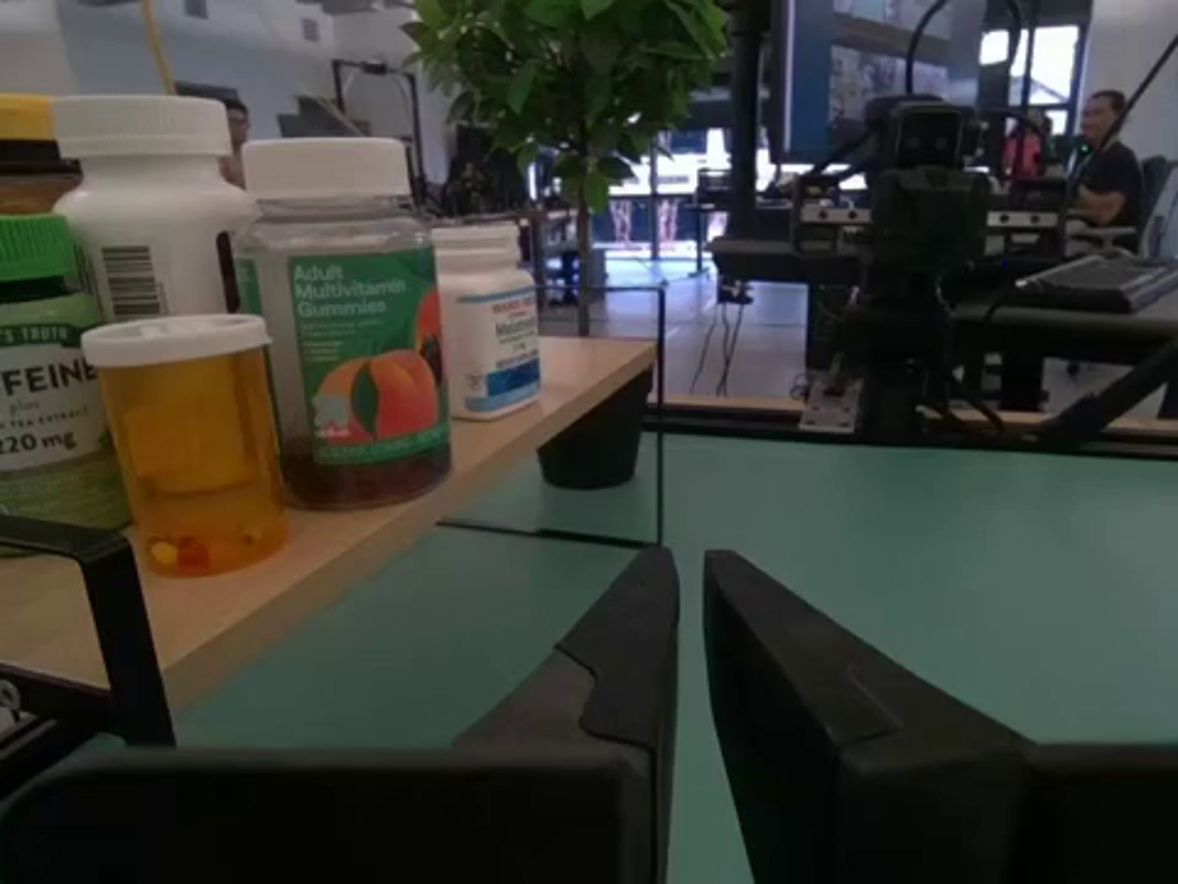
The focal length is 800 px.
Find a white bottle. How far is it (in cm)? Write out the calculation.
Location: (487, 283)
Opposite edges: (481, 226), (496, 415)
Span in the image = sqrt((496 - 481)**2 + (415 - 226)**2) = 190 px
Real span ~ 8.5 cm
Distance from the camera = focal length * real span / span in the image = 800 * 8.5 / 190 = 35.8 cm
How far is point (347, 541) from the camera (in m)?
0.244
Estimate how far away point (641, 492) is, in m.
0.668
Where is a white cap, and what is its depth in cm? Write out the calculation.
Location: (300, 168)
Opposite edges: (244, 168), (406, 168)
Span in the image = 406 - 244 = 162 px
Real span ~ 4.9 cm
Distance from the camera = focal length * real span / span in the image = 800 * 4.9 / 162 = 24.2 cm
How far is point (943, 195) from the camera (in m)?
0.542
